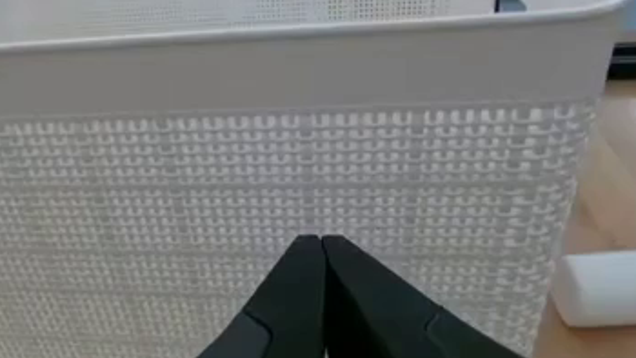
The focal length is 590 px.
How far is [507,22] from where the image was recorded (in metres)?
0.142

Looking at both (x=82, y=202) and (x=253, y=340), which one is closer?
(x=253, y=340)

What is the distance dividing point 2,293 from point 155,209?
79 millimetres

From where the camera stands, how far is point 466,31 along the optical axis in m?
0.143

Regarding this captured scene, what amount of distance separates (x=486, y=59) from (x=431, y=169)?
35 mm

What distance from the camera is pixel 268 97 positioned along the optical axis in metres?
0.156

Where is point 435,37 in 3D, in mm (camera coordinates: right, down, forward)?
(28, -34, 144)

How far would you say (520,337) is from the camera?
20.5 cm

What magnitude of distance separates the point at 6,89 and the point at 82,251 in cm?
6.2

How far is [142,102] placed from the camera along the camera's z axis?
15.9 cm

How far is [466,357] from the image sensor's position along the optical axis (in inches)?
2.57

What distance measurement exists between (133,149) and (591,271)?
0.879 feet

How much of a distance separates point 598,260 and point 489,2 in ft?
0.508

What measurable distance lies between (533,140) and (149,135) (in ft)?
0.344

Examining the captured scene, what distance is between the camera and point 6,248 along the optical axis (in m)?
0.196

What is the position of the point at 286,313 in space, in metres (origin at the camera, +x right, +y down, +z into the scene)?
(-0.004, 0.017, 0.075)

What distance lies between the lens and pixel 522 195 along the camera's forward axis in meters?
0.171

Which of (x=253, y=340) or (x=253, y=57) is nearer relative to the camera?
(x=253, y=340)

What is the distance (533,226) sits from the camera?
177mm

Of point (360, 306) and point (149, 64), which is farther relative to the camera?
point (149, 64)

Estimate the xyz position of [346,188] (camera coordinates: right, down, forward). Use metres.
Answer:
(0.008, 0.002, 0.172)
